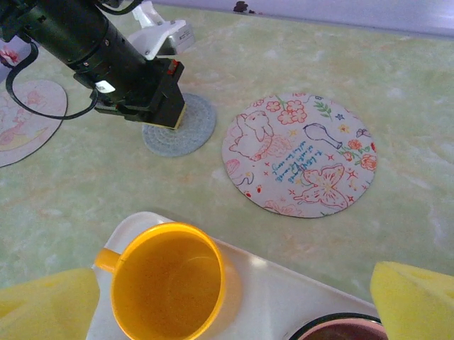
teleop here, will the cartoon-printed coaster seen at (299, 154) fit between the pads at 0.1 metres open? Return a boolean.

False

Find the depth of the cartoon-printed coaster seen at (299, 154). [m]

0.330

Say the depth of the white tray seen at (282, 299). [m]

0.255

